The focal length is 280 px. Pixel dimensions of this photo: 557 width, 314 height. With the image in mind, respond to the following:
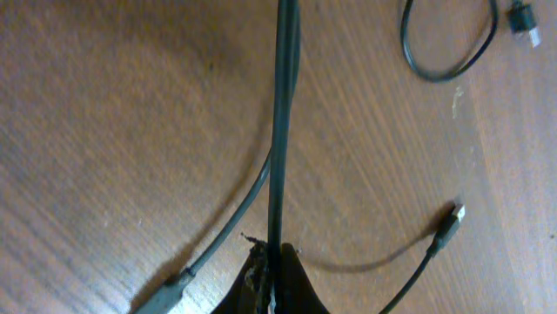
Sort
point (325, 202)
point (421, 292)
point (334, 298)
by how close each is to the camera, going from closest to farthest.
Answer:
point (325, 202)
point (334, 298)
point (421, 292)

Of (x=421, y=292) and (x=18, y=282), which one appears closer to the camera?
(x=18, y=282)

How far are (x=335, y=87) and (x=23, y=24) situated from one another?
131 mm

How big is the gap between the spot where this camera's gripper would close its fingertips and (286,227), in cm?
6.5

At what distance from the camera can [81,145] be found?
0.362ft

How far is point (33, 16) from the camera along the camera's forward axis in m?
0.096

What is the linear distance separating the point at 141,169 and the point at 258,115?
0.190ft

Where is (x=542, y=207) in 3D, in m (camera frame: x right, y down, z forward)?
(0.274, 0.052, 0.291)

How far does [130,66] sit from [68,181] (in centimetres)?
5.2

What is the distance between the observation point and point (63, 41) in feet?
0.331

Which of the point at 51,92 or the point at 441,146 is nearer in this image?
the point at 51,92

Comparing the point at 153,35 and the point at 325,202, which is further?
the point at 325,202

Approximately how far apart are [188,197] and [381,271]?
15.1 cm

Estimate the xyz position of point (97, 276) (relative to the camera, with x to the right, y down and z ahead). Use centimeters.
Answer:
(-8.0, 5.2, 12.4)

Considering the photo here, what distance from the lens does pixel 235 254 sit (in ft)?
0.493

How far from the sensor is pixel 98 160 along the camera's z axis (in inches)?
4.49

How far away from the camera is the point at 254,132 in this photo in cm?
13.9

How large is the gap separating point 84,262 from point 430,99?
212 mm

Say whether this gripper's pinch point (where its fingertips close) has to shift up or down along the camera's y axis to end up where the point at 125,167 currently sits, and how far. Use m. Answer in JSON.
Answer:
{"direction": "up", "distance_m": 0.029}

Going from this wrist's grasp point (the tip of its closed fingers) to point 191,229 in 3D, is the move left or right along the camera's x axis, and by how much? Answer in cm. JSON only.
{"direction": "left", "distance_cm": 4.2}

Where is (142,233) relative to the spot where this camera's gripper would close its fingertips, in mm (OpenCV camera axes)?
(-61, 1, 33)

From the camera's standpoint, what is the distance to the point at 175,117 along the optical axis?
12.2 cm

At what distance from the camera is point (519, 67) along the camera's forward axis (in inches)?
8.61

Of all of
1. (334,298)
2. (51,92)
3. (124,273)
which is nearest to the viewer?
(51,92)

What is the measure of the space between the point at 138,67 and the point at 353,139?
4.57 inches

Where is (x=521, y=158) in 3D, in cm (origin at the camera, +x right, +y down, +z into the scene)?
(21.8, 0.1, 25.1)

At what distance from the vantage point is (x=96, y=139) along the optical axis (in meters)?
0.112
